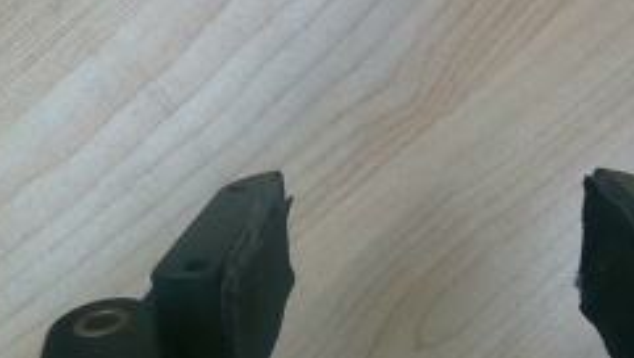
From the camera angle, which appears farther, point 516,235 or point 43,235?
point 43,235

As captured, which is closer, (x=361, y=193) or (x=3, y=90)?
(x=361, y=193)

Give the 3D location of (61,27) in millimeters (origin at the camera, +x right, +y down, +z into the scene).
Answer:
(-77, -46, 192)

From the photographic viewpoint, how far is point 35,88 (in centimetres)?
19.1

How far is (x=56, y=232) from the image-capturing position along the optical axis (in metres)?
0.185

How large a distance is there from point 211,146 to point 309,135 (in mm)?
30

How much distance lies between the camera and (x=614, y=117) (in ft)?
0.534

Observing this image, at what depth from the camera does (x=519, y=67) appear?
16.9 cm

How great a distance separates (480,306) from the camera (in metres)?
0.162

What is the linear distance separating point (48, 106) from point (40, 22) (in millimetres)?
26

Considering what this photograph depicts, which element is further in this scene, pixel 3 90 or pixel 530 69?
pixel 3 90

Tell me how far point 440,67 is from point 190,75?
0.076m

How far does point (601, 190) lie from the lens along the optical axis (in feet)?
0.323

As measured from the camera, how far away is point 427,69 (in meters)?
0.173

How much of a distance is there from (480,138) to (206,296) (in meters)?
0.114

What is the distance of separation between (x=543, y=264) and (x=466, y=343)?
33mm

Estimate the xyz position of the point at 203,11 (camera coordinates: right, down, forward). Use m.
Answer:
(-0.033, -0.050, 0.186)

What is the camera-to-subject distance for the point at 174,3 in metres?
0.188

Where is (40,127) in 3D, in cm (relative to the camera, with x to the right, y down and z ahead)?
(-8.3, -1.5, 19.0)

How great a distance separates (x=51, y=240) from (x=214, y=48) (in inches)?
3.01

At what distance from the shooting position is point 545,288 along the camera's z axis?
0.160 metres
